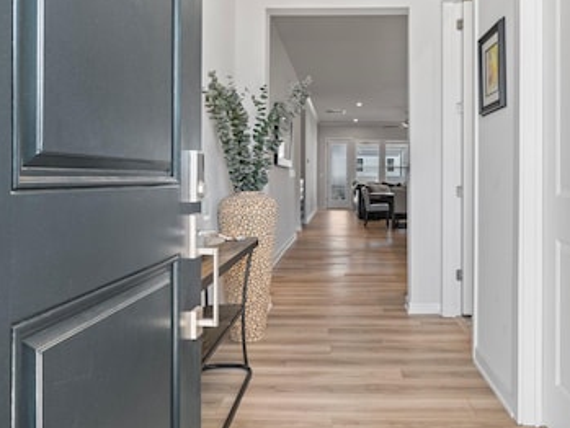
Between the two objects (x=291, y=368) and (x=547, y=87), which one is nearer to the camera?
(x=547, y=87)

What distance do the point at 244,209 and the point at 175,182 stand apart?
2.00m

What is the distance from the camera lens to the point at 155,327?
39.2 inches

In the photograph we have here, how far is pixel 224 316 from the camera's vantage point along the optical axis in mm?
2288

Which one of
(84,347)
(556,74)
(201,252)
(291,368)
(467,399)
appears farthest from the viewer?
(291,368)

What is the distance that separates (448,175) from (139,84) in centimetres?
299

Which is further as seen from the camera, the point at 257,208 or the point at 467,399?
the point at 257,208

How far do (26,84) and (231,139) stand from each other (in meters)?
2.46

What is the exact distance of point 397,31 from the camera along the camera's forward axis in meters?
5.88

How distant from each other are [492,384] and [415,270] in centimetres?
141

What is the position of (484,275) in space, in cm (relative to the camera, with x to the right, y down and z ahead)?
(105, 32, 245)

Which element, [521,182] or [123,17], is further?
[521,182]

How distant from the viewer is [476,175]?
8.37ft

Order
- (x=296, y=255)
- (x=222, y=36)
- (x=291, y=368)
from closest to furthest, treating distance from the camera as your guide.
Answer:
1. (x=291, y=368)
2. (x=222, y=36)
3. (x=296, y=255)

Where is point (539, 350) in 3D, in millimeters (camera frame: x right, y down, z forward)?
(1046, 556, 1910)

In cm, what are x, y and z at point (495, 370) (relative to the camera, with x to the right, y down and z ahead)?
(101, 74, 225)

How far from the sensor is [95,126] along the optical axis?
2.49ft

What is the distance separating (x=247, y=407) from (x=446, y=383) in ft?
3.27

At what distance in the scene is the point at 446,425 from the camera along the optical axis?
6.59ft

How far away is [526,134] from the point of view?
1877 millimetres

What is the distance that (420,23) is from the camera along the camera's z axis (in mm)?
3538

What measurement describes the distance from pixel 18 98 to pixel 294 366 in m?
2.32

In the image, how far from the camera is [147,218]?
927mm
